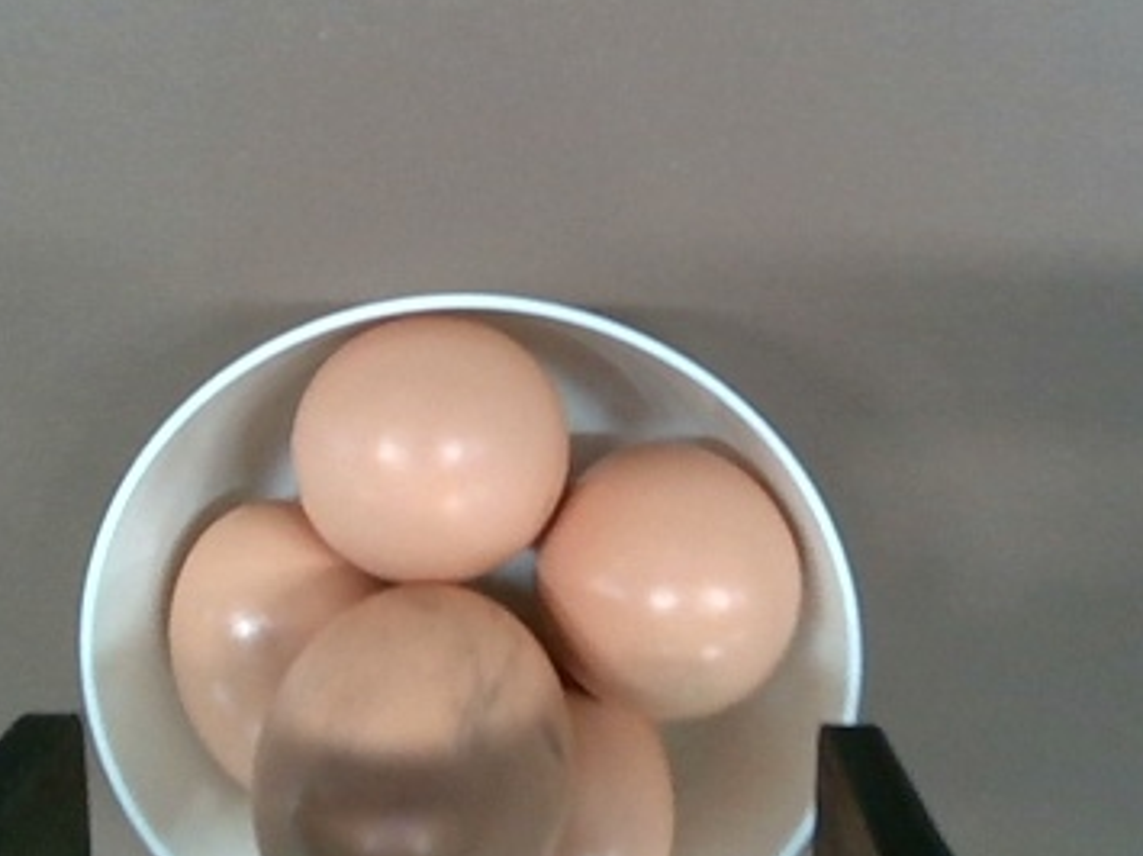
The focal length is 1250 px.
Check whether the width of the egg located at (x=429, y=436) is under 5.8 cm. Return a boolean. true
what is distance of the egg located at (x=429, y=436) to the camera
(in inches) 6.9 in
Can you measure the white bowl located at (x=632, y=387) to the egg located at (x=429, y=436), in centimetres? 4.1 cm
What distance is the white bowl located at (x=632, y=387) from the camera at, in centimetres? 20.1 cm
